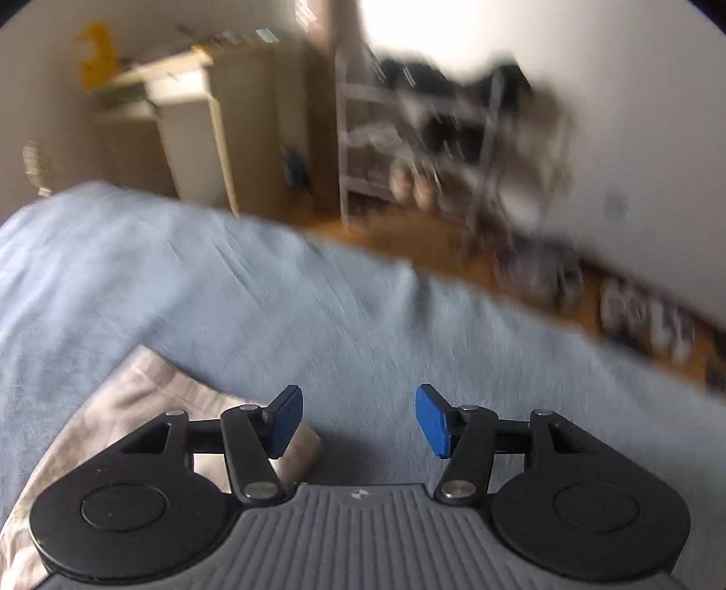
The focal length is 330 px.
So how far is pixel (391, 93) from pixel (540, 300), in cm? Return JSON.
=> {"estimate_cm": 74.0}
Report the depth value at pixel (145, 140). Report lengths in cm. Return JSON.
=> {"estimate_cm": 93.9}
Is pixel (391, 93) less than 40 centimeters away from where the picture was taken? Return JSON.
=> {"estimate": false}
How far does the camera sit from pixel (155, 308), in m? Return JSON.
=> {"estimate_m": 0.264}
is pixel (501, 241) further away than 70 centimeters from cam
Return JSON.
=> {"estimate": true}
